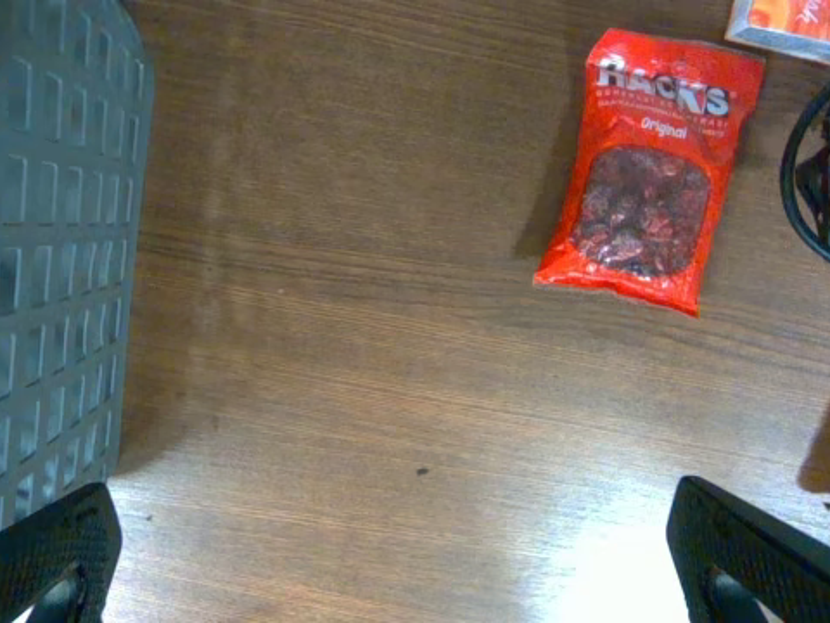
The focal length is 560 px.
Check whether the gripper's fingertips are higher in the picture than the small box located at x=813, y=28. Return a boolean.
false
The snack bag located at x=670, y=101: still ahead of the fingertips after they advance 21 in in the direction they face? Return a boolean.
false
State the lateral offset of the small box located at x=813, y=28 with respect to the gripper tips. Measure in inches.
9.9 in to the right
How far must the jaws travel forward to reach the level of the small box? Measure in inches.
12.1 in
